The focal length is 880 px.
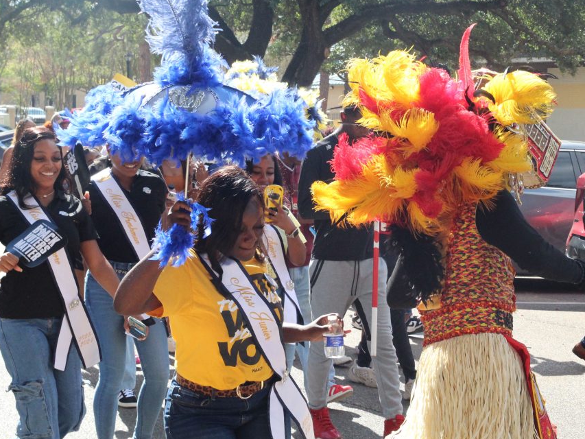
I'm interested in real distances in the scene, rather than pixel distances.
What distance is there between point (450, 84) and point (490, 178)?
450 millimetres

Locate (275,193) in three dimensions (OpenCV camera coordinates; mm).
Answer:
(-79, -122, 4096)

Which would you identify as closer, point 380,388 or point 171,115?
point 171,115

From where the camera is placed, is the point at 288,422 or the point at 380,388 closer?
the point at 288,422

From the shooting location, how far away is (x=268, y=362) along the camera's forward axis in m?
3.08

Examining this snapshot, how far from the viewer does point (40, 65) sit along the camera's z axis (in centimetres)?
5074

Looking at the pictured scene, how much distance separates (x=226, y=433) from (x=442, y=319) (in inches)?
40.4

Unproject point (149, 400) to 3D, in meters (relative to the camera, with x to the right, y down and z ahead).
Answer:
(-0.74, 0.94, 4.62)

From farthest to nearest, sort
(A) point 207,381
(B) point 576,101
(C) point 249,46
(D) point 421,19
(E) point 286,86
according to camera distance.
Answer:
(B) point 576,101 > (D) point 421,19 > (C) point 249,46 > (E) point 286,86 > (A) point 207,381

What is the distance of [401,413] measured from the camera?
5.19 metres

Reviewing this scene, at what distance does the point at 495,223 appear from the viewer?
343 centimetres

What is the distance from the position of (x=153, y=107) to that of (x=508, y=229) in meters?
1.42

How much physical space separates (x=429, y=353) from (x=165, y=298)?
3.71 ft

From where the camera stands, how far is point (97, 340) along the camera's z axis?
4262 millimetres

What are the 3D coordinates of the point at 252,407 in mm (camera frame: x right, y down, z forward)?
(-140, 650, 3077)

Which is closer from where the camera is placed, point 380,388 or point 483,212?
point 483,212

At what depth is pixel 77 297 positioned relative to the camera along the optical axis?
4.14 m

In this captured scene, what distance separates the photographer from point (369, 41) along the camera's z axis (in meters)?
25.3

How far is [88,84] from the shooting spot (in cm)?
4976

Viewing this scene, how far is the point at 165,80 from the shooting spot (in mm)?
3340

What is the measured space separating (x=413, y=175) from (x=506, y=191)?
38cm

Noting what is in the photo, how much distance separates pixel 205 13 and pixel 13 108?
42827 millimetres

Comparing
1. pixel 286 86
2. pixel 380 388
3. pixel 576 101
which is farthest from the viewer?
pixel 576 101
